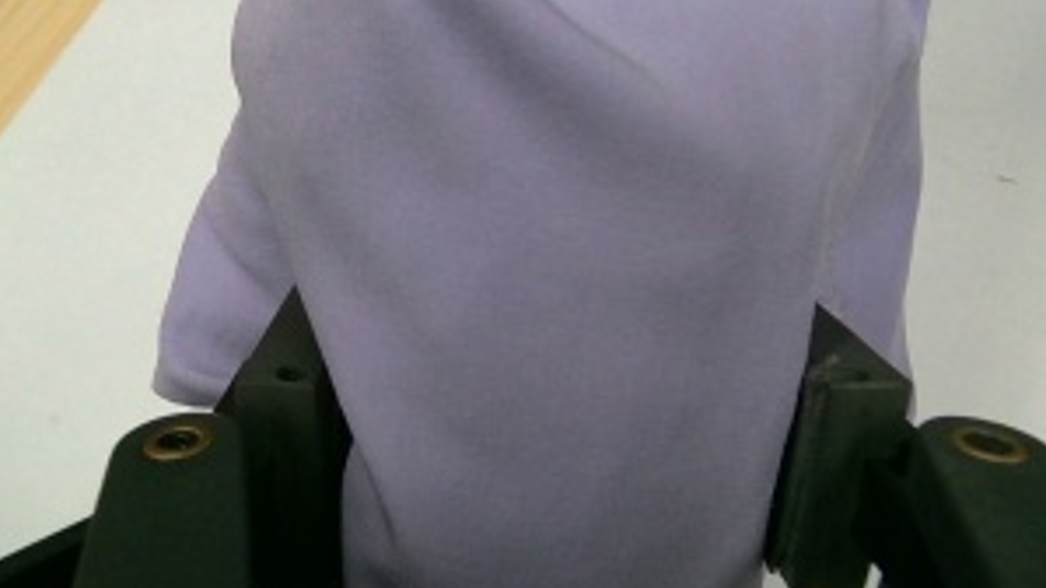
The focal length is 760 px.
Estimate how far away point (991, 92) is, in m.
0.26
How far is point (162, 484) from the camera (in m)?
0.06
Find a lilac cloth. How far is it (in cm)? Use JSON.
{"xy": [564, 236], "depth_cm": 6.9}
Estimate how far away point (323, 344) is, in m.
0.08
